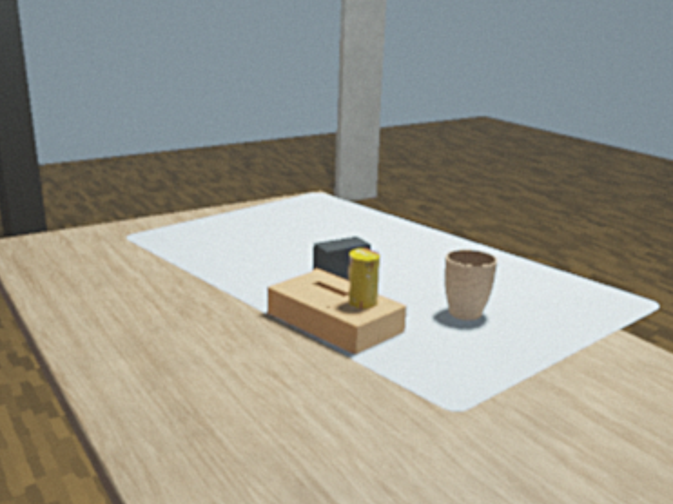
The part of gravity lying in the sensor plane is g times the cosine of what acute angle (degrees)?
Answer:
20
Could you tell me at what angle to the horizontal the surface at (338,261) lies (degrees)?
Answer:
90
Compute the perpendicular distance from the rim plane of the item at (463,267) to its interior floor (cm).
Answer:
6.5
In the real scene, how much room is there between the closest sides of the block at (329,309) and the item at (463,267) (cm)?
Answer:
6.7
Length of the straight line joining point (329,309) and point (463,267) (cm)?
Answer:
16.6
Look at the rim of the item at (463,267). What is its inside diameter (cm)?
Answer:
5.8
